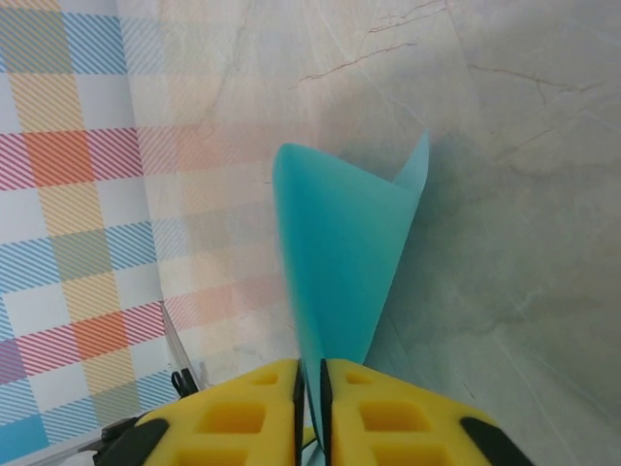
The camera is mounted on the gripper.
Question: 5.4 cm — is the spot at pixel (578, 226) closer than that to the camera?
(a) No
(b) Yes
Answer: a

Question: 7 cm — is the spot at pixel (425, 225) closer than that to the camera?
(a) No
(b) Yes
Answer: a

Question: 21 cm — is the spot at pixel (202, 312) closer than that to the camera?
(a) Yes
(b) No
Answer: b

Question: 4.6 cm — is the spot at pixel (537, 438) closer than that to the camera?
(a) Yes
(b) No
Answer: b

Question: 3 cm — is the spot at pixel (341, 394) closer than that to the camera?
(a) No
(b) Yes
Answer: a

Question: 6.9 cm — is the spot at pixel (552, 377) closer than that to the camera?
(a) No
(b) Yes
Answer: a

